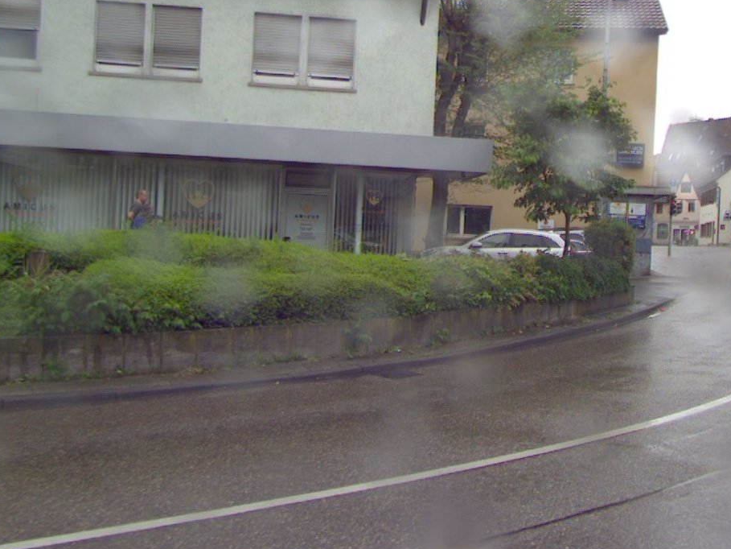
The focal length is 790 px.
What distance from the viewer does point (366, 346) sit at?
10.5m

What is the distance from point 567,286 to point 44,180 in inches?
427

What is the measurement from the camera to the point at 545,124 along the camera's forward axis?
14692mm

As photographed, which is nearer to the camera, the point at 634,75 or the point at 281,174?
the point at 281,174

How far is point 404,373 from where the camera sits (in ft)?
35.6

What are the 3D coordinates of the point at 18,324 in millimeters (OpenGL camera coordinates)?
(-3467, -470, -8100)

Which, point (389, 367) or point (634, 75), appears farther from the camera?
point (634, 75)

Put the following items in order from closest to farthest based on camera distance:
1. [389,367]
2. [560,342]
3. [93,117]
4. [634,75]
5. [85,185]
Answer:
[389,367]
[560,342]
[93,117]
[85,185]
[634,75]

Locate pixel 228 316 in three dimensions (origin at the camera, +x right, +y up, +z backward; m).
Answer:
(-1.60, -0.47, -9.39)

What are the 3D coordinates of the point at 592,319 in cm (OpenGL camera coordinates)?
(411, -77, -1422)

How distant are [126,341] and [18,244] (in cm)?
260

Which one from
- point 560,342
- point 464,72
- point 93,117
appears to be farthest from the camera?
point 464,72

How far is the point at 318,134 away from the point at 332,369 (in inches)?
298

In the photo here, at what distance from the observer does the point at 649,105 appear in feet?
93.0

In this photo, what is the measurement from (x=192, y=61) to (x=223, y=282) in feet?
29.1

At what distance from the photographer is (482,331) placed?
39.9 ft

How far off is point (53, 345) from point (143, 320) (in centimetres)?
96

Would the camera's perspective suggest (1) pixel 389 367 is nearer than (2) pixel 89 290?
No

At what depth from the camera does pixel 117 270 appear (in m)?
9.08

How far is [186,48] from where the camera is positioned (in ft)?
54.9

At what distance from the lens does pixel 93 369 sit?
8.40 m

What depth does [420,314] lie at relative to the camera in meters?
11.2

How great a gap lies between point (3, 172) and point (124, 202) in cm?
308
